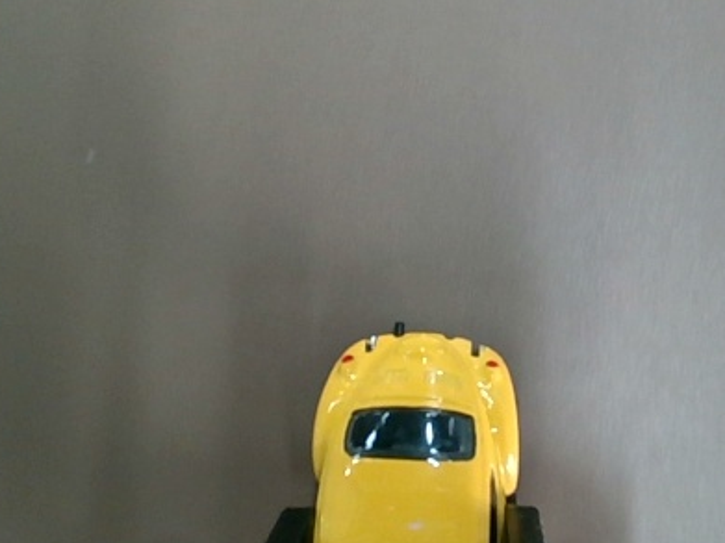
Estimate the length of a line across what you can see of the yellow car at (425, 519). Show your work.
Real span ≈ 3.6 cm
Edges: (318, 515), (503, 523)
Apparent span = sqrt((503 - 318)^2 + (523 - 515)^2) = 185 px
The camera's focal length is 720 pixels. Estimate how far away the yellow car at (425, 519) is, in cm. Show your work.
Distance from the camera = focal length * real span / apparent span = 720 * 3.6 / 185 = 14.0 cm
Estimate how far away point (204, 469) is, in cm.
17.3
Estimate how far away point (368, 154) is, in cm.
18.0
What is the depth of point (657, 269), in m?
0.174
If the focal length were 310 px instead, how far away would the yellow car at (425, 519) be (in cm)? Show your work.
Distance from the camera = focal length * real span / apparent span = 310 * 3.6 / 185 = 6.0 cm
